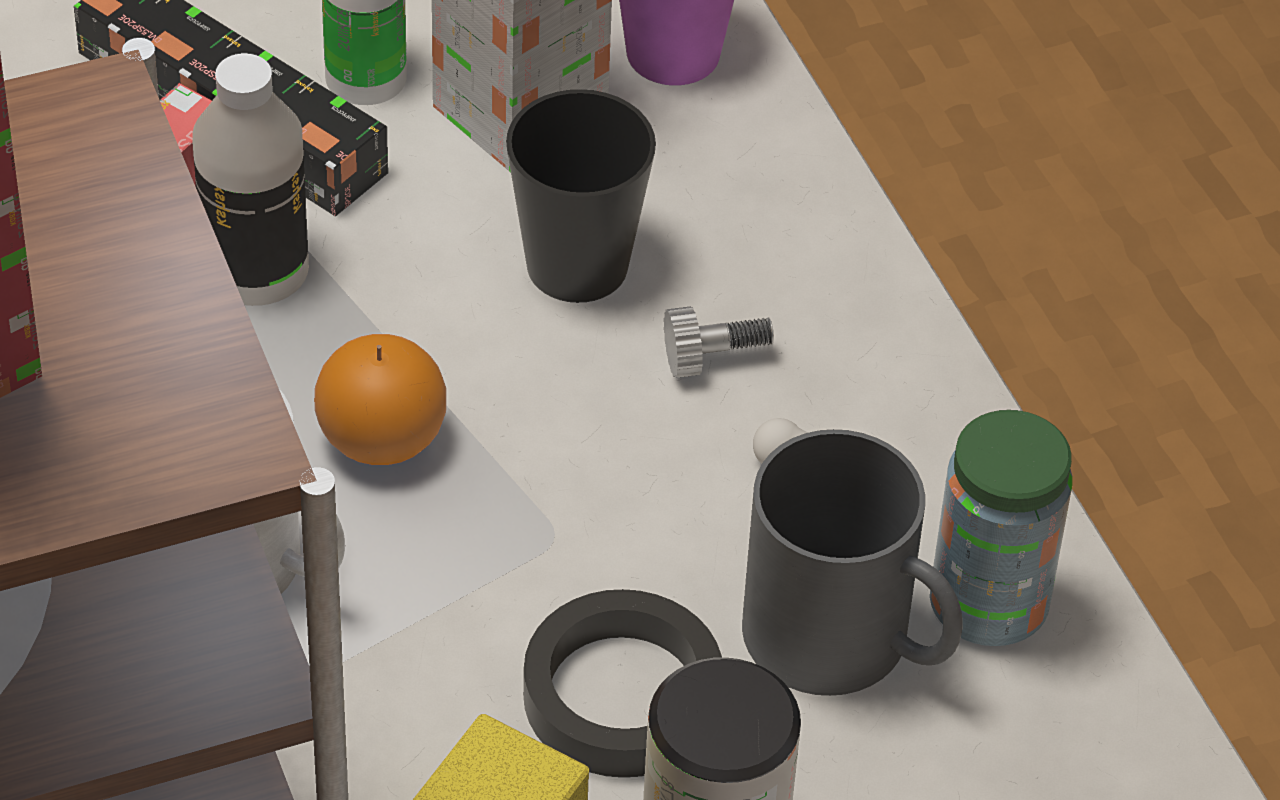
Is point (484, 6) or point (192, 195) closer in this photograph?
point (192, 195)

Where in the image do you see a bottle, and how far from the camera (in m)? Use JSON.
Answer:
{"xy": [253, 181], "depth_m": 2.096}

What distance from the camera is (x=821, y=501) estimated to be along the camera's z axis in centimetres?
202.0

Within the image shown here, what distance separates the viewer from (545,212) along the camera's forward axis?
6.949 feet

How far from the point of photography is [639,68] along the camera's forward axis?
2.297m

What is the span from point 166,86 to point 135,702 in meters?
0.728

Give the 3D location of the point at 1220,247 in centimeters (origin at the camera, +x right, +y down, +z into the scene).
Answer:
(50.2, -13.2, 333.6)

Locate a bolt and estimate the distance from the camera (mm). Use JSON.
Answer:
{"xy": [707, 338], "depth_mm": 2134}

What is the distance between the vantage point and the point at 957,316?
2.184 metres

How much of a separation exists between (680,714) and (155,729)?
35.0 cm

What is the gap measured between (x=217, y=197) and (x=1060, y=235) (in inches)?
53.73

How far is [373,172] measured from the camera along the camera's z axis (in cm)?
222.7

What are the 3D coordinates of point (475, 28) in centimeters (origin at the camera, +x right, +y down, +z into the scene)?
(-9.3, -21.1, 219.0)

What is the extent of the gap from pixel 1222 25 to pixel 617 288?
1461 millimetres

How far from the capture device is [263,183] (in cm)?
209.9

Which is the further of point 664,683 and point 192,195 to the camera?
point 664,683

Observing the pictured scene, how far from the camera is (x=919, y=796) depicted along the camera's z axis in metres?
1.969

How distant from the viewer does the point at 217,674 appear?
1.609 m

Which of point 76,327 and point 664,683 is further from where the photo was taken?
point 664,683
